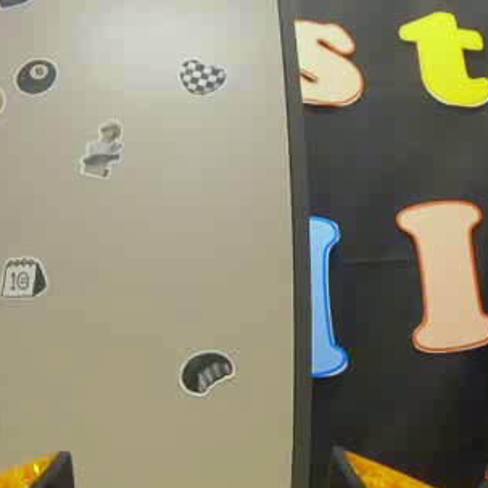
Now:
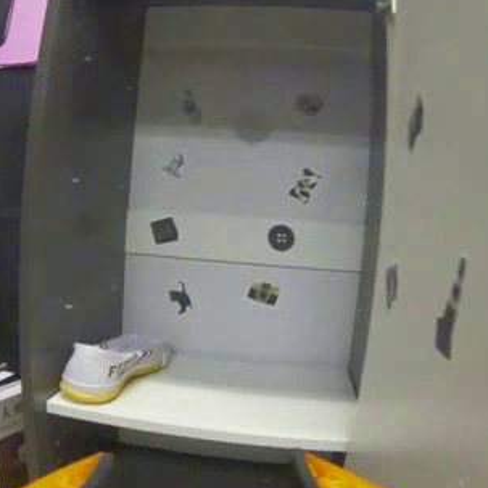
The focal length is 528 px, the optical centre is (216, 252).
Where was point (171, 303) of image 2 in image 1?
hidden
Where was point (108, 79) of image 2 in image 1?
out of view
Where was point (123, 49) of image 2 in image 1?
out of view
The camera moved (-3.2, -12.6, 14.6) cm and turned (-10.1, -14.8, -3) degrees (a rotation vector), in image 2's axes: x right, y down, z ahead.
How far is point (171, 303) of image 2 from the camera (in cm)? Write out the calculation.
In image 1: hidden, so can't triangulate
Depth: about 78.1 cm
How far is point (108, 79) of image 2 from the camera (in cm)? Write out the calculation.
In image 1: out of view, so can't triangulate
Depth: about 64.7 cm
